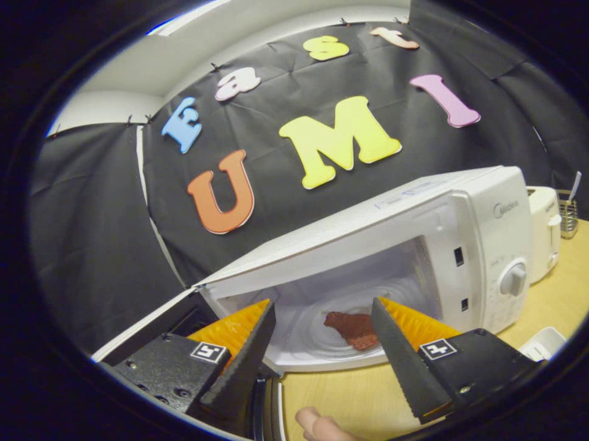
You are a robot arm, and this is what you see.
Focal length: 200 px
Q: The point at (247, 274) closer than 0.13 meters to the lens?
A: nope
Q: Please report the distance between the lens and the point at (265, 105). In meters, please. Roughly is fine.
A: It's roughly 0.65 meters from the lens.
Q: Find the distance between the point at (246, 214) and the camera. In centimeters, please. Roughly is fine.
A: Roughly 70 centimeters from the viewpoint.
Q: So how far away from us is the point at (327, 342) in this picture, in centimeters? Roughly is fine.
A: About 28 centimeters from the camera.
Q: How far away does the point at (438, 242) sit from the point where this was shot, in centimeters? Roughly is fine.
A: 16 centimeters from the camera.
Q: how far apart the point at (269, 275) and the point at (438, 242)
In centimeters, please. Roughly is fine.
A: Straight line: 18 centimeters.
